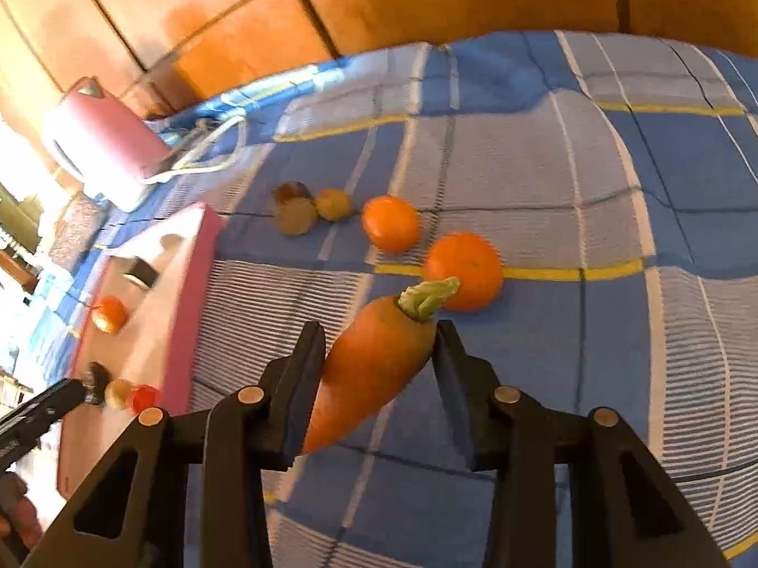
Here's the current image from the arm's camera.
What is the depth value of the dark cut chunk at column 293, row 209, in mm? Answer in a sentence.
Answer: The dark cut chunk at column 293, row 209 lies at roughly 251 mm from the camera.
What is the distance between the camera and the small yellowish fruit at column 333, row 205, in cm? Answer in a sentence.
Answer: Relative to the camera, the small yellowish fruit at column 333, row 205 sits at a depth of 24.7 cm.
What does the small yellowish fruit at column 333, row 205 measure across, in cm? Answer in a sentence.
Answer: A grasp on the small yellowish fruit at column 333, row 205 requires a jaw opening of about 2.7 cm.
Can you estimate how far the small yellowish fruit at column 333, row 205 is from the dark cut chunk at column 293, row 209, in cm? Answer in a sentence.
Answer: Measured in 3D, the distance from the dark cut chunk at column 293, row 209 to the small yellowish fruit at column 333, row 205 is 3.1 cm.
